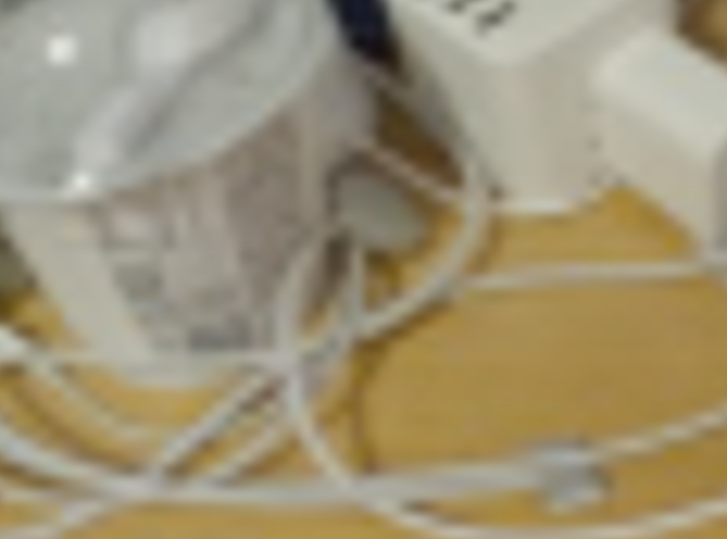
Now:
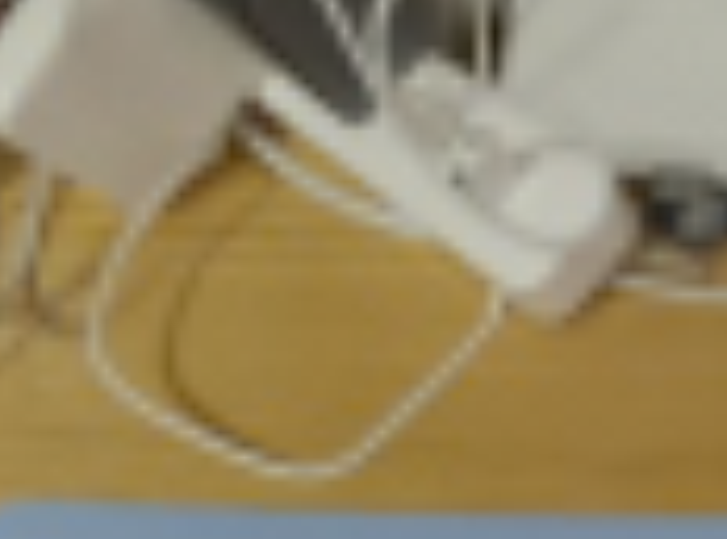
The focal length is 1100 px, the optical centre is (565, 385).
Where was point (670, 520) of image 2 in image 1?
out of view
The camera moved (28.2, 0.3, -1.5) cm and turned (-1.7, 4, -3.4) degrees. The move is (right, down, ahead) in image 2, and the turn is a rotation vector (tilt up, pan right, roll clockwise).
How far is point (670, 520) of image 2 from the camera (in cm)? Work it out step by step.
Same point in image 1: out of view, so can't triangulate
Depth: about 32.6 cm
